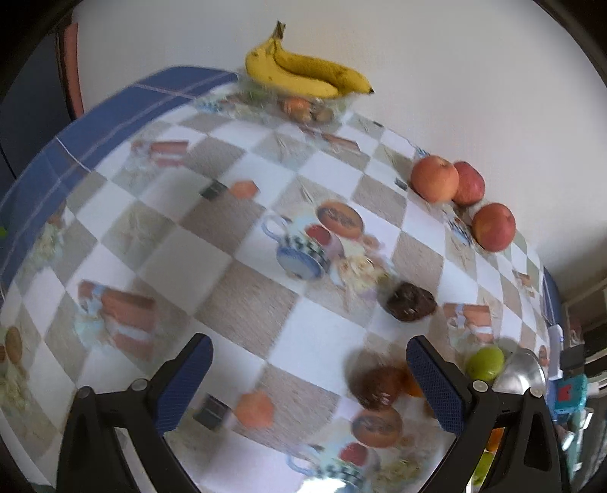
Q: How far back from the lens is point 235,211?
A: Somewhere near 211 mm.
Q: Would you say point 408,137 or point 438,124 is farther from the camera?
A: Point 408,137 is further.
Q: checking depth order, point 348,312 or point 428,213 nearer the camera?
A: Point 348,312 is closer to the camera.
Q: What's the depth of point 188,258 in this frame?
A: It's roughly 180 mm from the lens.
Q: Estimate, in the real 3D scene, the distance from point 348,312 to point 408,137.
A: It comes to 369 mm.
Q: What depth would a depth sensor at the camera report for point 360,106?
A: About 357 mm.
